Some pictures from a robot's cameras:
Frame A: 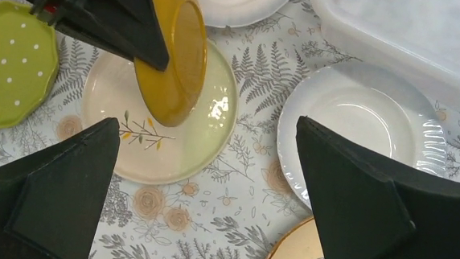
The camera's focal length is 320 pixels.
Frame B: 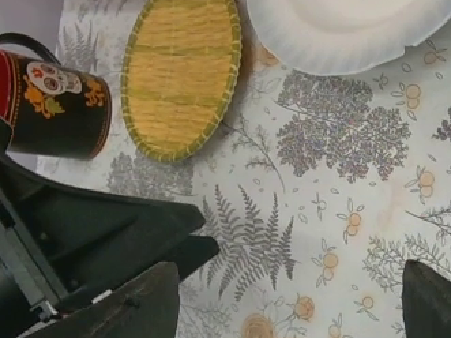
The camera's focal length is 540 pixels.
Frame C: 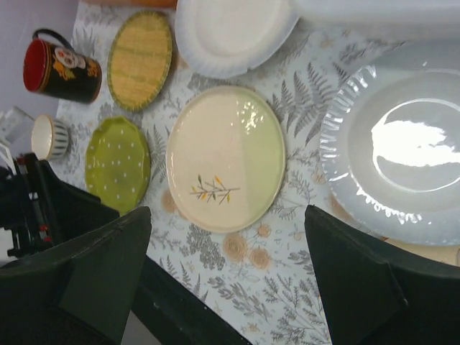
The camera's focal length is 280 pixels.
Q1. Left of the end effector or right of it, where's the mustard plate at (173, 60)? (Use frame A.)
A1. left

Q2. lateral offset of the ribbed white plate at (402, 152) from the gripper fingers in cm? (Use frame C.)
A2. right: 17.3cm

